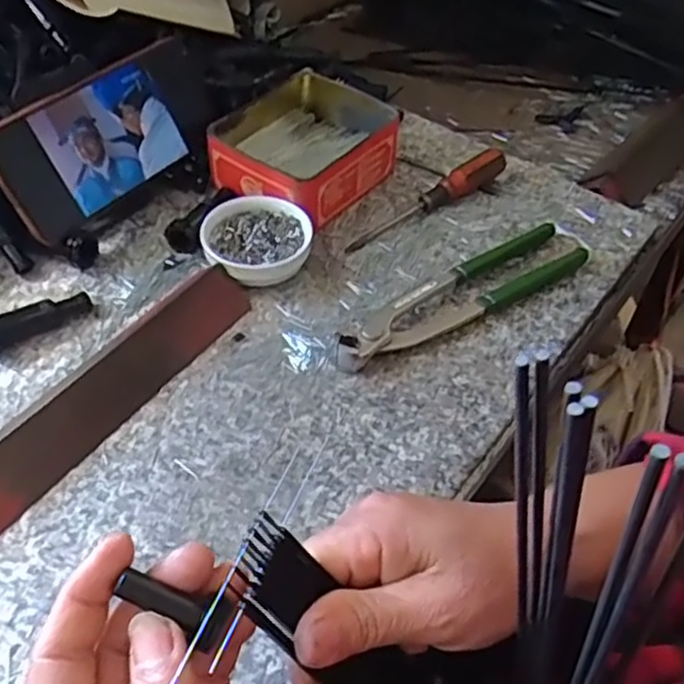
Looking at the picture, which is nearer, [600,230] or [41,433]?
[41,433]

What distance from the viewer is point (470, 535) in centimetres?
26.7

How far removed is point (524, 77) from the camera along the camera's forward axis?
707mm

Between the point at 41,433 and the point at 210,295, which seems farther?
the point at 210,295

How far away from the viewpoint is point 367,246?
1.657 feet

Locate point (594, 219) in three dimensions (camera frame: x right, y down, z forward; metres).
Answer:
(0.193, -0.094, 0.542)

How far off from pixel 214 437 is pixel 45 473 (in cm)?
8.9

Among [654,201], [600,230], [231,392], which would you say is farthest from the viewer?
[654,201]

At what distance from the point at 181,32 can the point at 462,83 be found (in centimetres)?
28.7

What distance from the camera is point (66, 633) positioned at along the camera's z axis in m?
0.223

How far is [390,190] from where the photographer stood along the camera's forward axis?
55.4 centimetres

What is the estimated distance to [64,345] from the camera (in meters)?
0.437

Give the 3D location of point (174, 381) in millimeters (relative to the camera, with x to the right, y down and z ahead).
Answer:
(-100, 23, 421)

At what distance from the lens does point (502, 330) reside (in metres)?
0.459

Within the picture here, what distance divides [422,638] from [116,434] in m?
0.214

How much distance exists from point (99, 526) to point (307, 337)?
166mm

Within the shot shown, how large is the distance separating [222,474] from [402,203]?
26.6 cm

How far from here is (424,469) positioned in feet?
1.271

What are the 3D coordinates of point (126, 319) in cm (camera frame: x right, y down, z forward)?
(-13.8, -1.4, 45.3)

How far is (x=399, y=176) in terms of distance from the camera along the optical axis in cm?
56.6

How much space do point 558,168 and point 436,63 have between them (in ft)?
0.661

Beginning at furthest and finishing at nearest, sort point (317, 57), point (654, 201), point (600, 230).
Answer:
point (317, 57), point (654, 201), point (600, 230)

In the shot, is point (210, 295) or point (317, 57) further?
point (317, 57)
